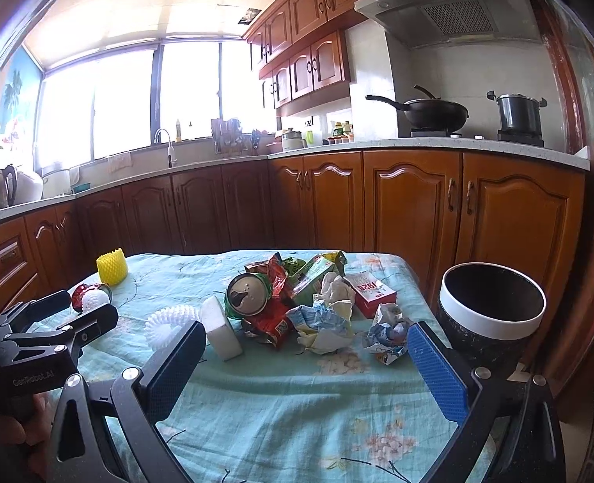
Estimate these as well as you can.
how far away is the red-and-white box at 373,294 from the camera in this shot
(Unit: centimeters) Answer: 31.3
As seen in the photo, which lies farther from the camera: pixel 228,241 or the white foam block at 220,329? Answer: pixel 228,241
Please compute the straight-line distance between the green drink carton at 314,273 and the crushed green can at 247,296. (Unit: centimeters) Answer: 12.2
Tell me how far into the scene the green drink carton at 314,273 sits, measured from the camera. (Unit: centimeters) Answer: 35.5
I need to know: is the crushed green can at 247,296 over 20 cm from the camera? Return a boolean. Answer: true
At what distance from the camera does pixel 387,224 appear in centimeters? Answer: 95.0
